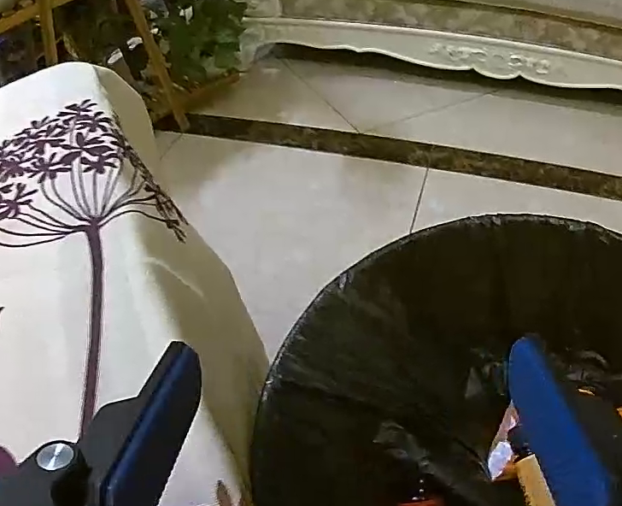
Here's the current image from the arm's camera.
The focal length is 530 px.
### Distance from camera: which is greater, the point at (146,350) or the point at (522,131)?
the point at (522,131)

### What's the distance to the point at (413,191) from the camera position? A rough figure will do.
4 feet

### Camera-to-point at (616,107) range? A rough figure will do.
4 feet

